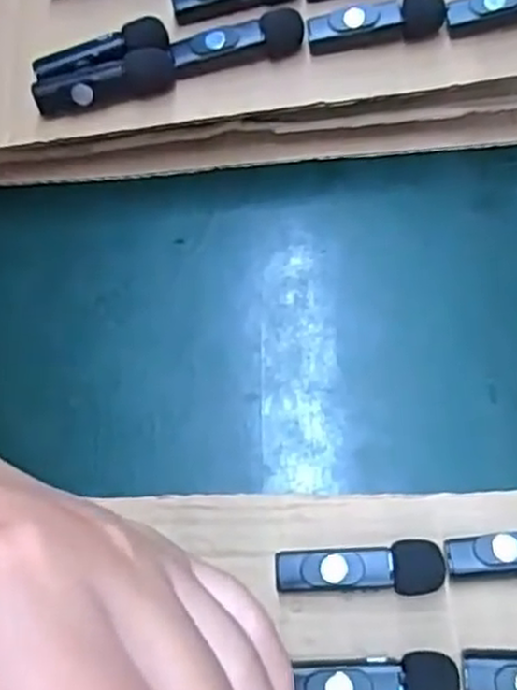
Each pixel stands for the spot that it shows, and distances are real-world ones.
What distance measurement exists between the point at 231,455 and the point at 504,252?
0.523 ft

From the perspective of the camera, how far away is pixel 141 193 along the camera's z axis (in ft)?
1.273

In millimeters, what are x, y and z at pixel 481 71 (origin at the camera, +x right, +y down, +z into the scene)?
(104, -127, 334)

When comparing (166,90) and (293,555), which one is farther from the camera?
(166,90)

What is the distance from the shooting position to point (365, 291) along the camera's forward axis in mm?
350

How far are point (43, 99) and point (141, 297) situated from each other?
10.3 centimetres

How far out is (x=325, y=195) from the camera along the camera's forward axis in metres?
0.375

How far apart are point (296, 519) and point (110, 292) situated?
5.60 inches

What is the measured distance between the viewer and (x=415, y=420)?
32.2 centimetres

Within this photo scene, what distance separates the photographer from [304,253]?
0.363 m

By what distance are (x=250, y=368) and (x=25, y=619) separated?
0.216 meters

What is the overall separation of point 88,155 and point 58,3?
8.4 cm

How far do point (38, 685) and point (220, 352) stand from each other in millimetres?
224

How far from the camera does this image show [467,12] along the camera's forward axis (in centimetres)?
33.7

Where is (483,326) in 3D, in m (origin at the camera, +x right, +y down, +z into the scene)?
(0.104, -0.009, 0.335)

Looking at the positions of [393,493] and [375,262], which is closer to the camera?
[393,493]

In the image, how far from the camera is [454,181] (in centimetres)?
36.6

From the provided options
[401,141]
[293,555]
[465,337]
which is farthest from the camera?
[401,141]

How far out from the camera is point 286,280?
35.8 cm

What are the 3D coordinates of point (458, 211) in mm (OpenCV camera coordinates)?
(99, -66, 359)

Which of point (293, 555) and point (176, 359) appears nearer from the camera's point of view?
point (293, 555)

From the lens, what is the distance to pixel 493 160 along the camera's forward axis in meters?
0.368

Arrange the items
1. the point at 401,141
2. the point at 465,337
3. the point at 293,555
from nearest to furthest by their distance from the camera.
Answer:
the point at 293,555 → the point at 465,337 → the point at 401,141
